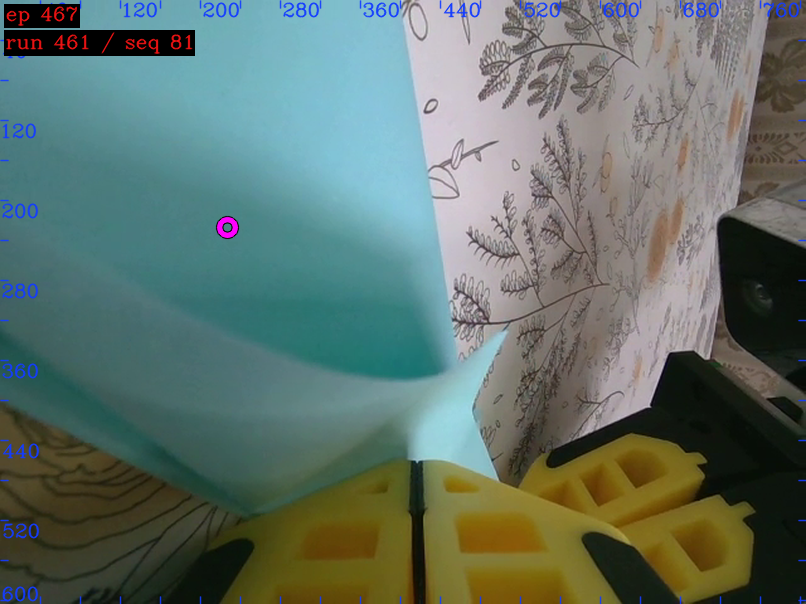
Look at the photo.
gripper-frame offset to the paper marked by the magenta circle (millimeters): 23 left; 54 up; 12 back
